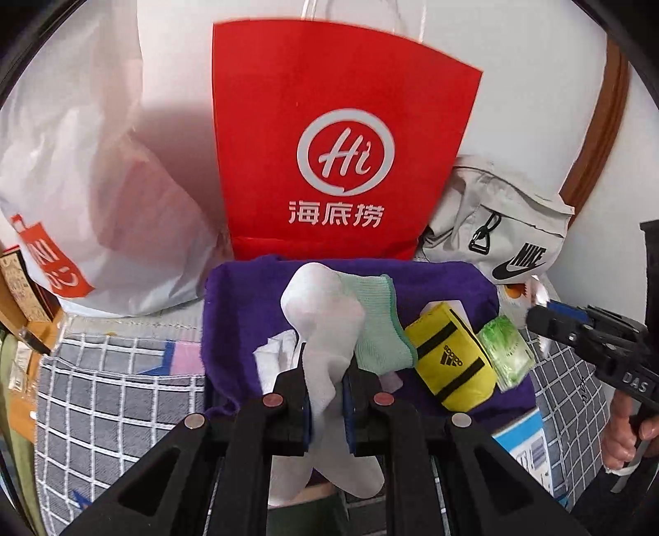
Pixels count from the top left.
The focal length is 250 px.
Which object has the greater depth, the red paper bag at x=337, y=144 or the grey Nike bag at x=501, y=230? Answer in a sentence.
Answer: The grey Nike bag is further.
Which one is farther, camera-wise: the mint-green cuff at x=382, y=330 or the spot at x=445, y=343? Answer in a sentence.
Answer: The more distant is the spot at x=445, y=343.
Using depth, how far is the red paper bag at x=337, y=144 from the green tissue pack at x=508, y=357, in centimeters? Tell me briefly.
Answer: roughly 26.6 centimetres
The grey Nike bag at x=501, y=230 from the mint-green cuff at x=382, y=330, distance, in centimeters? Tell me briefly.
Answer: Looks like 26.0 centimetres.
